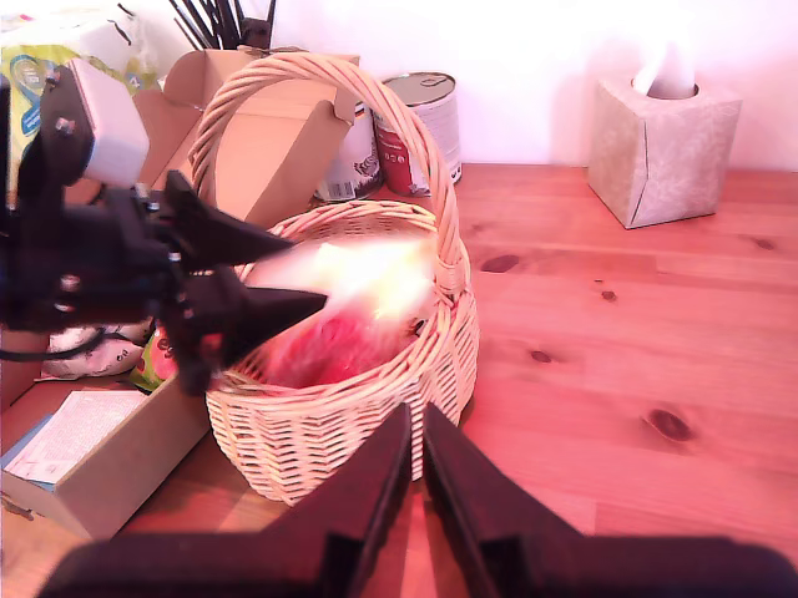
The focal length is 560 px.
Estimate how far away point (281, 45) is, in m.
0.762
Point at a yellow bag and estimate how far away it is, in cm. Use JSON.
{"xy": [355, 268], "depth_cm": 41.3}
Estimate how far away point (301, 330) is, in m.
0.360
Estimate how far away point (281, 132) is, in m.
0.578
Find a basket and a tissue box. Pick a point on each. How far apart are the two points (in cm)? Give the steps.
Basket: pixel (337, 436), depth ≈ 32.3 cm
Tissue box: pixel (660, 151), depth ≈ 53.6 cm
Difference in the image plane ≈ 35.5 cm
Depth difference = 53.6 - 32.3 = 21.3 cm
Straight-line distance = √(difference in the image plane² + depth difference²) = √(35.5² + 21.3²) = 41.4 cm
